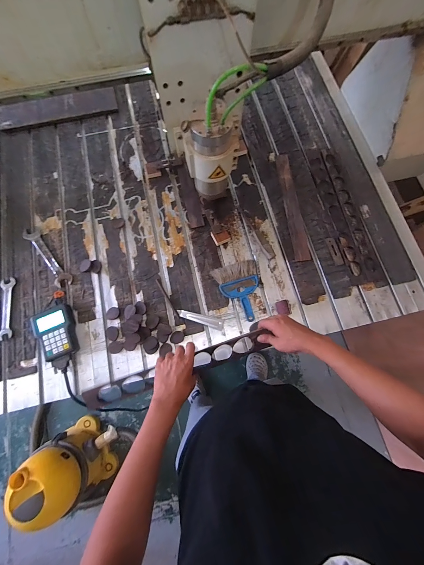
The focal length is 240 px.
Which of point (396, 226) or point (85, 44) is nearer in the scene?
point (85, 44)

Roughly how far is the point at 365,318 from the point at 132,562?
0.76 m

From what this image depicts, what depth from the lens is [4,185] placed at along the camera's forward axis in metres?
0.86

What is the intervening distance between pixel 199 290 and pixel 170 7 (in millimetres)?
608

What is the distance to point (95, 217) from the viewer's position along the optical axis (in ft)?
2.73

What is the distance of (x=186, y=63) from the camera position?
47.7cm

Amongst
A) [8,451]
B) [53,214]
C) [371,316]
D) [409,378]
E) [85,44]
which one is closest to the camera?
[85,44]

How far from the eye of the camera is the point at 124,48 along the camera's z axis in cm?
52.3

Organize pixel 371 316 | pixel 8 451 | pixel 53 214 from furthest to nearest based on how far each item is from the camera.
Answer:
pixel 8 451 → pixel 53 214 → pixel 371 316

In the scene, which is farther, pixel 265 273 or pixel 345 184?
pixel 345 184

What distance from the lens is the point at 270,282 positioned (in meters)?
0.77

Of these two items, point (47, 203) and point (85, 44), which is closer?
point (85, 44)

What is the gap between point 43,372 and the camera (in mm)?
698

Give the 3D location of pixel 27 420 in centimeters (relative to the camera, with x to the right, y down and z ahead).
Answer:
(-99.7, 74.6, 129.2)

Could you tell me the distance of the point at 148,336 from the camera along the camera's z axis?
27.97 inches

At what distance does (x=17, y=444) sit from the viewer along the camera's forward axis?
132.2 centimetres

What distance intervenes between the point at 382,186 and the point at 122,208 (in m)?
0.93

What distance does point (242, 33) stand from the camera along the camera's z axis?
448mm

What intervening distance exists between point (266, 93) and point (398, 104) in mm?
476

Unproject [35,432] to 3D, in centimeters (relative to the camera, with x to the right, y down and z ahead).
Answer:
(-95.4, 81.1, 129.6)

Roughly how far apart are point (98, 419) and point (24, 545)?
64.1 centimetres

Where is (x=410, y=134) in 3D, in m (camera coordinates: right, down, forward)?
(0.683, -0.509, 0.824)

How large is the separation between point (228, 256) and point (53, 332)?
1.883 feet
